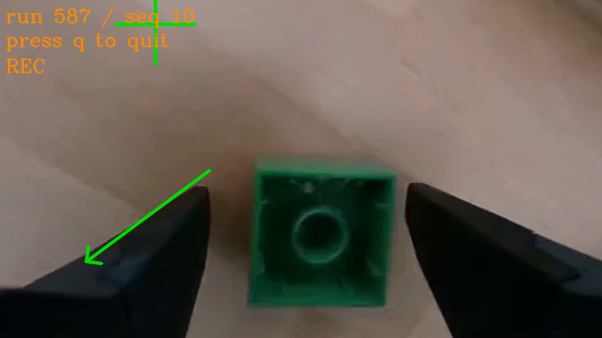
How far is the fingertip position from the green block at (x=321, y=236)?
0.4 inches in a straight line.
